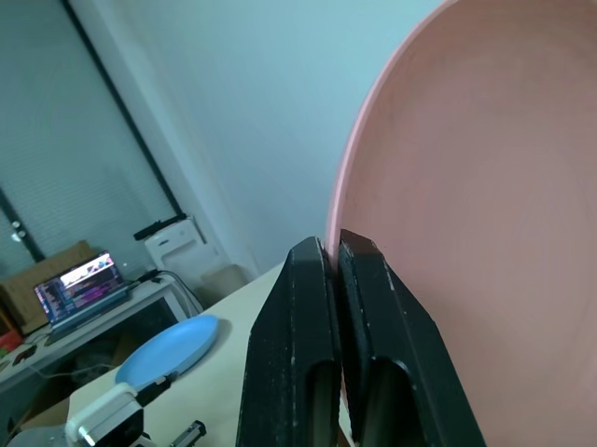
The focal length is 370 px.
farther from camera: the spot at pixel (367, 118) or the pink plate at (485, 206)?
the pink plate at (485, 206)
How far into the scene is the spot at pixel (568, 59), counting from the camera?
0.136 m
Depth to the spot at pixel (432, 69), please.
0.111 m
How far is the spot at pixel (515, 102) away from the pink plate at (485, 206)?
0.042 m
